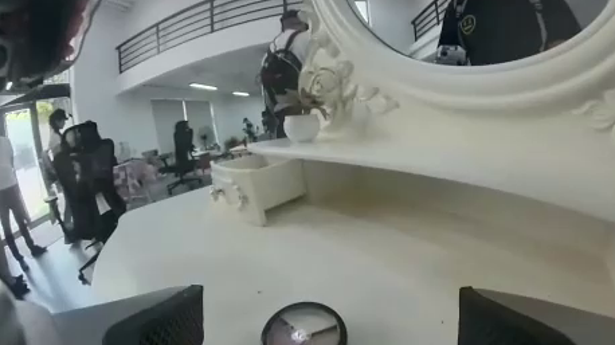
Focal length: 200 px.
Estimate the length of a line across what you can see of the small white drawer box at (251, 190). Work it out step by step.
Actual span ~ 13.7 cm
Endpoints: (212, 190), (305, 190)
Span in the image = 305 - 212 = 93 px
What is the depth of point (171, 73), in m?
2.932
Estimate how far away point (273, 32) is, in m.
2.699
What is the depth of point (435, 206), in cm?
23.8
